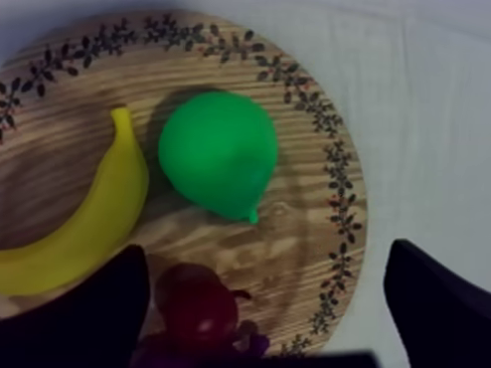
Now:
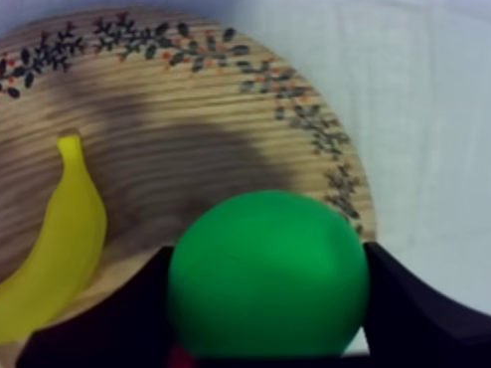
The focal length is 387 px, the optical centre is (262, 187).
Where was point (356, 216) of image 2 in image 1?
[350, 186]
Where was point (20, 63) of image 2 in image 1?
[80, 47]
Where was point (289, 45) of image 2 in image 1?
[294, 46]
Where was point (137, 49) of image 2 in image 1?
[178, 42]
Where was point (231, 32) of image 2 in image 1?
[250, 33]
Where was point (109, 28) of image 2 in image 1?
[156, 25]
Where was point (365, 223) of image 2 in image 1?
[357, 192]
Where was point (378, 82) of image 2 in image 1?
[364, 77]
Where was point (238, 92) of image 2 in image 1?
[255, 79]
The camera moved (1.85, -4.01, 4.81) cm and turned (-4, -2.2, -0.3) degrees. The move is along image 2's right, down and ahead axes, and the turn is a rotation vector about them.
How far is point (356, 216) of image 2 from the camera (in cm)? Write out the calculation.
In image 1: (350, 186)
Lens distortion: small
With the camera's turn undone = (350, 186) rotated by (4, 2.2, 0.3) degrees = (366, 159)
Disparity in y = 159 − 216 = -57 px
Pixels from centre = 159 − 187 = -28 px
Depth = (focal length × move down − pixels from centre × move ahead) ÷ disparity = (387 × (-4.01) − (-28) × 4.81) ÷ (-57) = (-1551.87 − (-134.68)) ÷ (-57) = -1417.19 ÷ (-57) = 24.9 cm
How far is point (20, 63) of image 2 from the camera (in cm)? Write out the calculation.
In image 1: (80, 47)
Lens distortion: too large to triangulate
Depth by eye ≈ 16.5 cm
